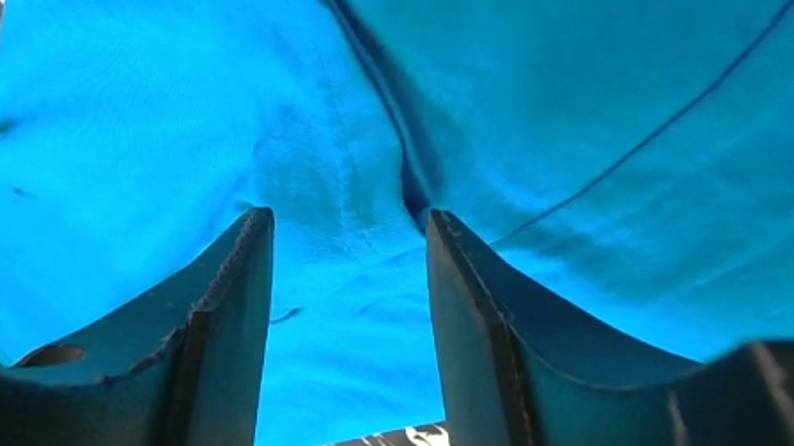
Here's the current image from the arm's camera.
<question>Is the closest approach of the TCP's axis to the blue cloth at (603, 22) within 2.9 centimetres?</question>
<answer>no</answer>
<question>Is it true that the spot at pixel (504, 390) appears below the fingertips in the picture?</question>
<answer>Yes.</answer>
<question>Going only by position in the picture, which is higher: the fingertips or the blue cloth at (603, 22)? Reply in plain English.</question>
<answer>The blue cloth at (603, 22) is higher in the picture.</answer>
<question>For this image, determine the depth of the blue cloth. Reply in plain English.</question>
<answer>The depth of the blue cloth is 14.1 centimetres.</answer>
